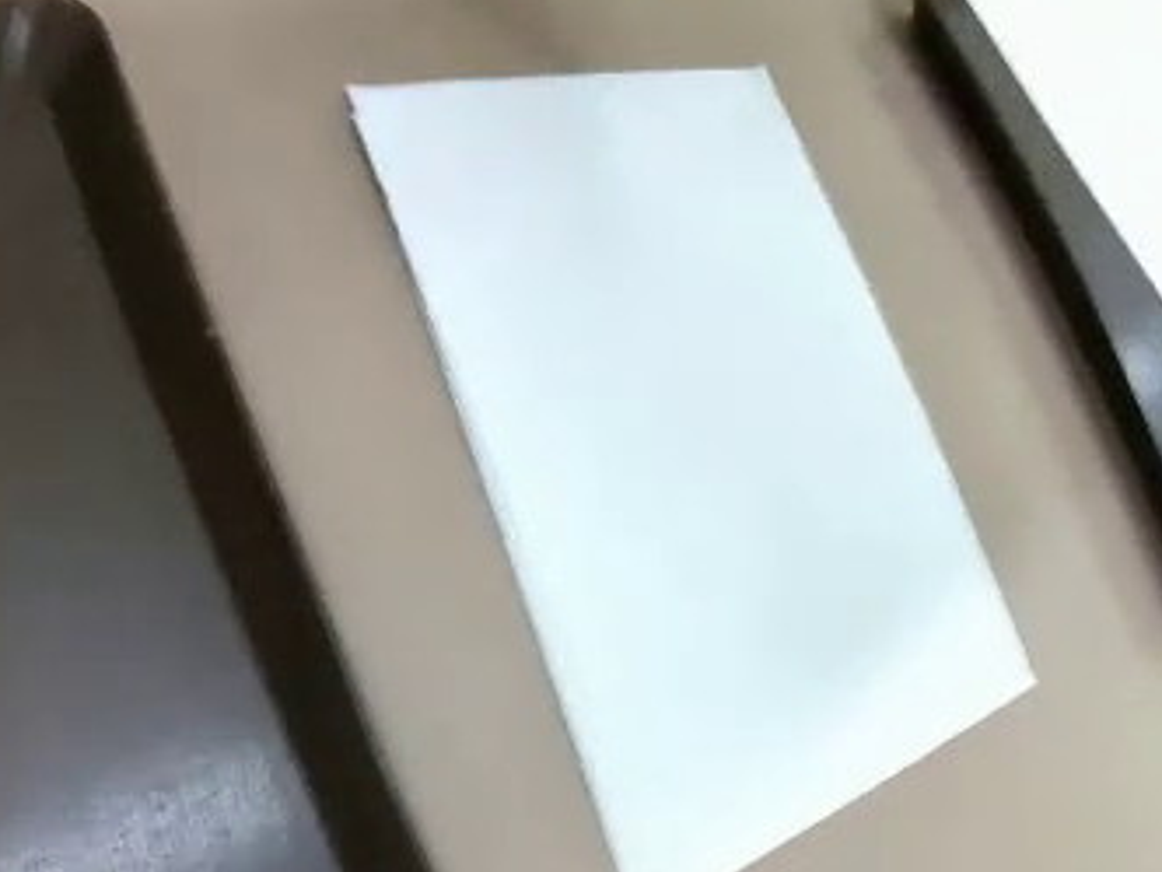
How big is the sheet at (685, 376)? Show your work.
Real span: about 30.3 cm
Edges: (581, 77), (837, 808)
Span in pixels = sqrt((837 - 581)^2 + (808 - 77)^2) = 775 px
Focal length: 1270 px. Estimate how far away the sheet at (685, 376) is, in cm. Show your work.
Depth = focal length * real span / span in pixels = 1270 * 30.3 / 775 = 49.7 cm
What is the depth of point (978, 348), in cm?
55.5
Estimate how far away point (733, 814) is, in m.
0.43
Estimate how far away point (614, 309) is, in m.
0.46
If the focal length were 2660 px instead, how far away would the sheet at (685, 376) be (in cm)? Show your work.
Depth = focal length * real span / span in pixels = 2660 * 30.3 / 775 = 104.0 cm
